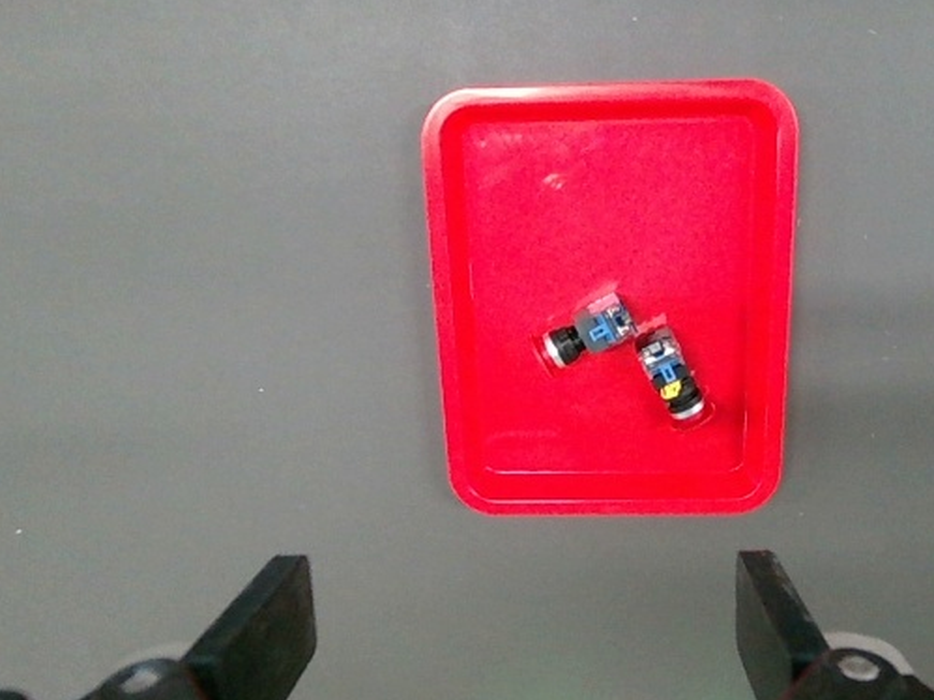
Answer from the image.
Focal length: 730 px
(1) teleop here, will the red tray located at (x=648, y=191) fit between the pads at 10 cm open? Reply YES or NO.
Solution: NO
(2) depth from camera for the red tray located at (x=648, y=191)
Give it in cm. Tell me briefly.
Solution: The camera is 54.2 cm from the red tray located at (x=648, y=191).
